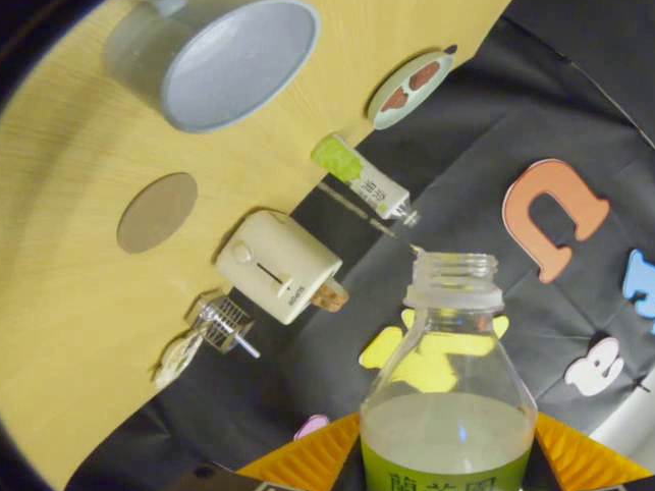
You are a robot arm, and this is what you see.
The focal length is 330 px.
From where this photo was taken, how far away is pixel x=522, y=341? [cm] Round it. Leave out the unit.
75

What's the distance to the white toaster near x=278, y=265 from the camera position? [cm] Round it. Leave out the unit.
49

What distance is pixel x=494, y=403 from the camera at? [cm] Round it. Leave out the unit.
8

